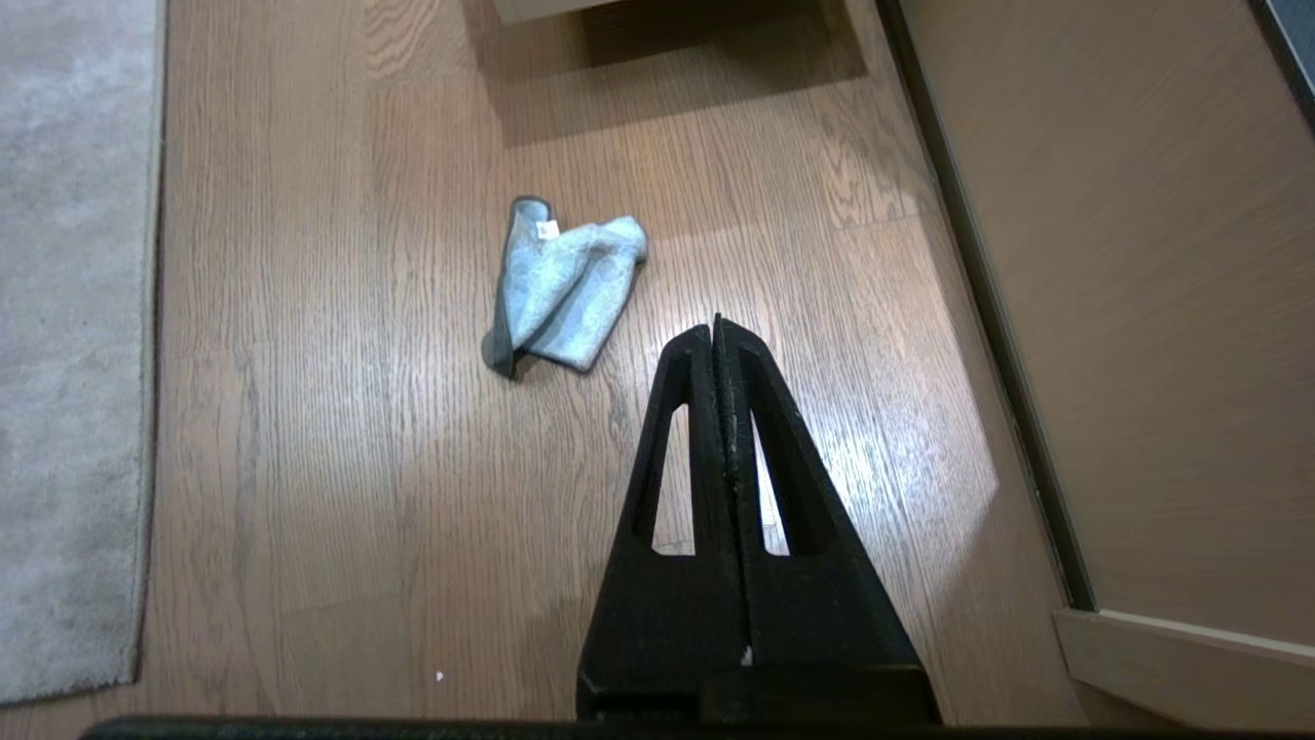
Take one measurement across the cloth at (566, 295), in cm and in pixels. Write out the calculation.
Real size ≈ 12.6 cm
Edge pixels: (500, 281), (622, 308)
Apparent size = √((622 - 500)² + (308 - 281)²) = 125 px
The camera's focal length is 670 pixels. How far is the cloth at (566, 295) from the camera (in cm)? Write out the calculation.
Distance = focal length × real size / apparent size = 670 × 12.6 / 125 = 67.5 cm
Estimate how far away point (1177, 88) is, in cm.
38.5
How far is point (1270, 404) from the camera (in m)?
0.357
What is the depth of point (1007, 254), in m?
0.608
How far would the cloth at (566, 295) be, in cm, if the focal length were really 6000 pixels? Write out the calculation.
Distance = focal length × real size / apparent size = 6000 × 12.6 / 125 = 604.8 cm
